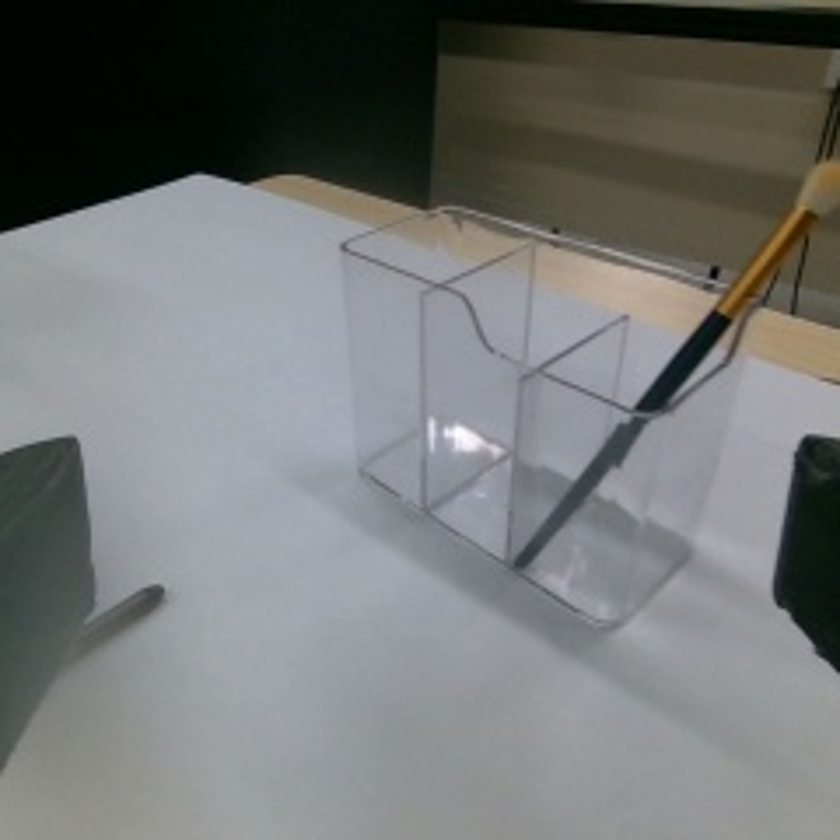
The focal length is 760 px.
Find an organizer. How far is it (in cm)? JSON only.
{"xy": [502, 372], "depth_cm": 23.2}
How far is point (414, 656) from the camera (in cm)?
24.4
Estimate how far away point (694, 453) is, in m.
0.231
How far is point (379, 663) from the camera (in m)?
0.243
